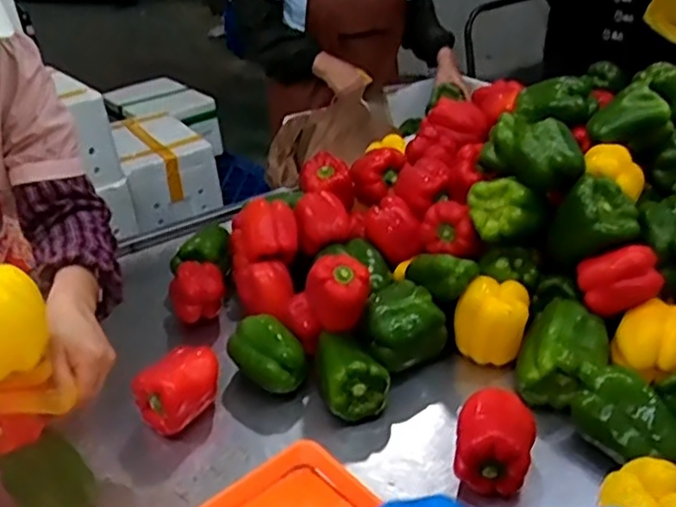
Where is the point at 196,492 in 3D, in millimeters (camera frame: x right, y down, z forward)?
(-154, 260, 717)

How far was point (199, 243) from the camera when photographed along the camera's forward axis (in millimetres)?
1008

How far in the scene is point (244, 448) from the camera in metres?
0.78

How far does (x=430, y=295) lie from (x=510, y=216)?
0.461 ft

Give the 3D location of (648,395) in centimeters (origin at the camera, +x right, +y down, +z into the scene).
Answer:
(32.4, 14.8, 68.7)

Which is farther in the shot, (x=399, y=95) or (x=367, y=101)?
(x=399, y=95)

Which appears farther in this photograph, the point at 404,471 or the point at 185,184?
the point at 185,184

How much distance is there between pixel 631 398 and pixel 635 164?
0.34 m

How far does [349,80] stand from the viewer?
1535 millimetres

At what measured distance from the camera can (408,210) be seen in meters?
0.93

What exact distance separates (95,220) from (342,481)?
0.46m

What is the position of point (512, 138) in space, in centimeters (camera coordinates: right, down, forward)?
(23.9, -15.8, 90.4)

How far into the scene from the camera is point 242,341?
837 mm

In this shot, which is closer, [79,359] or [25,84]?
[79,359]

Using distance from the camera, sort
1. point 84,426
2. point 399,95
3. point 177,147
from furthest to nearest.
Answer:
point 177,147 > point 399,95 > point 84,426

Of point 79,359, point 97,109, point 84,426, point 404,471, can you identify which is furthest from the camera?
point 97,109

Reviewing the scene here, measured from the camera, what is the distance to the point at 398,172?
1.02m

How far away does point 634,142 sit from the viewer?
88.0 cm

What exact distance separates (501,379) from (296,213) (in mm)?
375

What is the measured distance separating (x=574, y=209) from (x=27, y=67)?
0.69 meters

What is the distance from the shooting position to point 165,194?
2.41m

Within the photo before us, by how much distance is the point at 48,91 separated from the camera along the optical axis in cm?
83.1

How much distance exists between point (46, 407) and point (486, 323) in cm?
50.8
